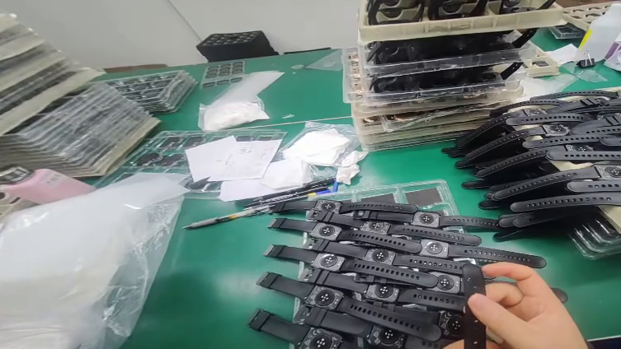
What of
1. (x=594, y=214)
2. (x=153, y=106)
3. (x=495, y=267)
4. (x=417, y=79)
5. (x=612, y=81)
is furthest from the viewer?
(x=153, y=106)

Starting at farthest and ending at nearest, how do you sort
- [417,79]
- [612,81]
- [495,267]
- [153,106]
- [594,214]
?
1. [153,106]
2. [612,81]
3. [417,79]
4. [594,214]
5. [495,267]

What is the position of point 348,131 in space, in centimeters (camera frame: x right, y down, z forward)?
(8.2, -12.6, 59.2)

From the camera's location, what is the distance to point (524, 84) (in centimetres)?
53.3

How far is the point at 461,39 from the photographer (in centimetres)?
32.0

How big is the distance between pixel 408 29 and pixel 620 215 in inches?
13.65

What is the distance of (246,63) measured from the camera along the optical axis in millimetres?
1099

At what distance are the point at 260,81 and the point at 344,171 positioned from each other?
22.78 inches

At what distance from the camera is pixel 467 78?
33.6 centimetres

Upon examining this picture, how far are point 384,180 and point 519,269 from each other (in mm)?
311

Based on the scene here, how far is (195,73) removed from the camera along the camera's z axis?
113.5cm

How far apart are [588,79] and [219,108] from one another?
3.066 feet

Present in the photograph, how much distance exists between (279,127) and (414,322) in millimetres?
573

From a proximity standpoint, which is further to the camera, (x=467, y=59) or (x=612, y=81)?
(x=612, y=81)

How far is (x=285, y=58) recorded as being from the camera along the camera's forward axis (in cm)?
104.2

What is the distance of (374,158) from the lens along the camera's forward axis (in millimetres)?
516

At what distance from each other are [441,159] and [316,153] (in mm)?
240

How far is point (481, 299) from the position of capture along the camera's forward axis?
0.163 metres

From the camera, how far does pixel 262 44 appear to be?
81.12 inches

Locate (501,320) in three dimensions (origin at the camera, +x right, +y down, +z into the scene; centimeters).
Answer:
(13.1, 14.1, 14.9)

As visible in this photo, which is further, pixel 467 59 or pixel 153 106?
pixel 153 106

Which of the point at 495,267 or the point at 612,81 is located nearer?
the point at 495,267

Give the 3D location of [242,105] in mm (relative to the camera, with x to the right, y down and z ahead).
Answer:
(-147, -220, 752)
